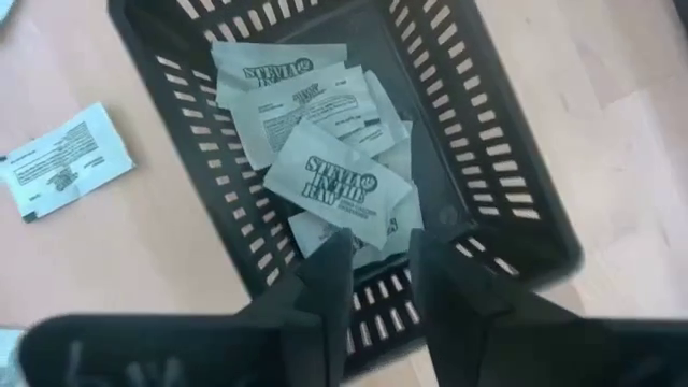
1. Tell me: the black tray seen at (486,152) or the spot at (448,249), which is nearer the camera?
The spot at (448,249).
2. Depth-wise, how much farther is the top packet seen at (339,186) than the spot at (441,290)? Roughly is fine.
Around 8 cm.
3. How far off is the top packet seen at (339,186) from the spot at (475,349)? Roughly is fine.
Around 11 cm.
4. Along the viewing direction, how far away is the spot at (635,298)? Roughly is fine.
Around 18 cm.
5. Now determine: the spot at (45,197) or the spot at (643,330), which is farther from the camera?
The spot at (45,197).
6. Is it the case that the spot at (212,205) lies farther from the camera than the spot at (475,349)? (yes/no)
Yes.
